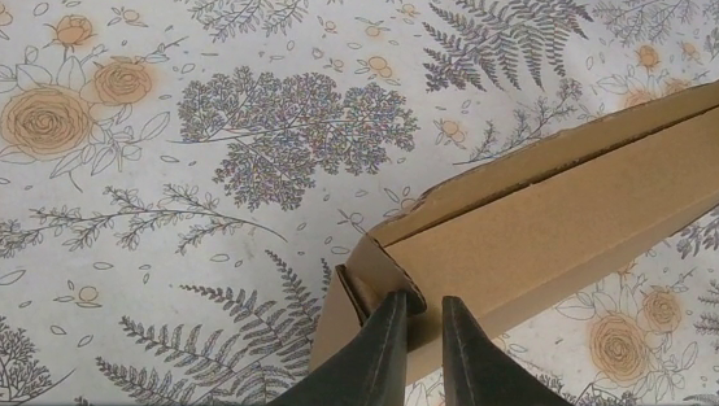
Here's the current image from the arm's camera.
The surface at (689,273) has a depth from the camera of 0.33 m.
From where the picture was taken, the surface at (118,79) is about 0.32 m away.
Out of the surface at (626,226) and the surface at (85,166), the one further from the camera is the surface at (85,166).
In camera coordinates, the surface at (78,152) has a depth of 0.30 m.
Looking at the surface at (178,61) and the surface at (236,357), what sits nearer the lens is the surface at (236,357).
